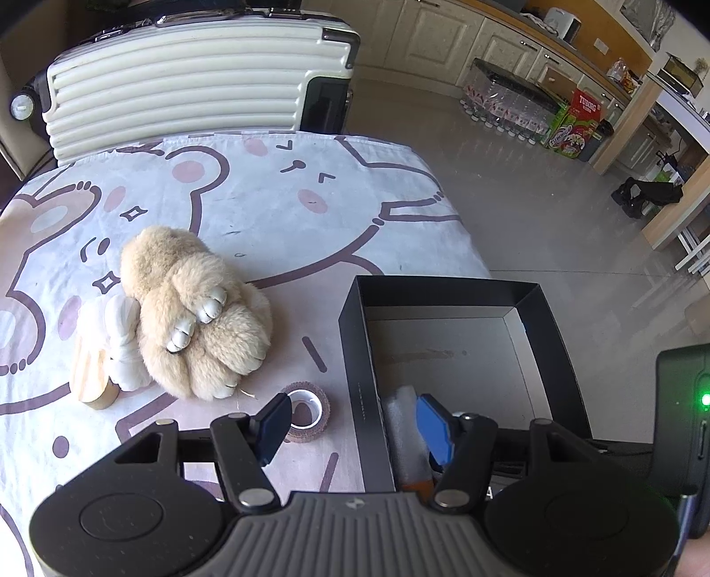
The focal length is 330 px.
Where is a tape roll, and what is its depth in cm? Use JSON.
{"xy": [309, 401], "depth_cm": 26.1}
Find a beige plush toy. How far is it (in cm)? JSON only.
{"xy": [205, 325], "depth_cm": 22.1}
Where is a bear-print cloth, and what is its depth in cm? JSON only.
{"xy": [301, 211], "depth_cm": 36.5}
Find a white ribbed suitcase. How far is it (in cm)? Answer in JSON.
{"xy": [178, 75], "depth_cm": 30.2}
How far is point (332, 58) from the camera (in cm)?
34.8
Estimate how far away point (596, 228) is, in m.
0.953
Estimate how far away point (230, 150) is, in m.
0.392
